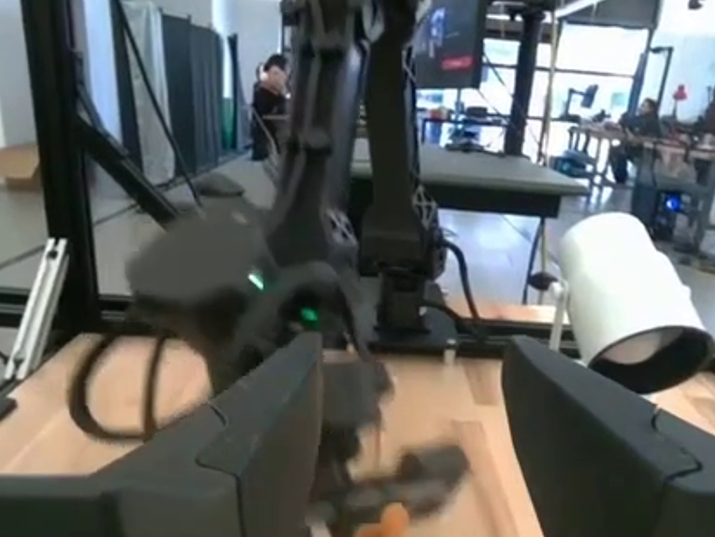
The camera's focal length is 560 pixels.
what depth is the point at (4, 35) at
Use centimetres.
467.3 cm
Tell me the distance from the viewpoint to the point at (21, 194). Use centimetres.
476.1 cm
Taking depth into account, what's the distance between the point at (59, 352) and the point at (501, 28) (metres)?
1.177 m
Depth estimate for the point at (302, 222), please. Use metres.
0.358 m
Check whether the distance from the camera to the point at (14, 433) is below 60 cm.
yep
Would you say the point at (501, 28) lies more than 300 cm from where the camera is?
nope
